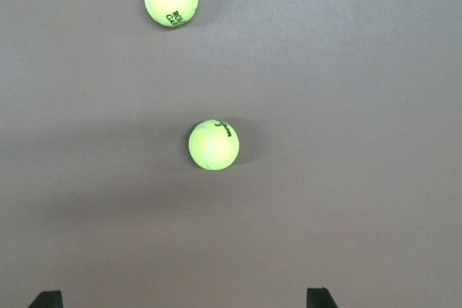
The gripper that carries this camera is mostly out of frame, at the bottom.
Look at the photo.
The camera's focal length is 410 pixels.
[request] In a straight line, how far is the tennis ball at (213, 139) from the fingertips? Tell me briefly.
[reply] Distance is 372mm.
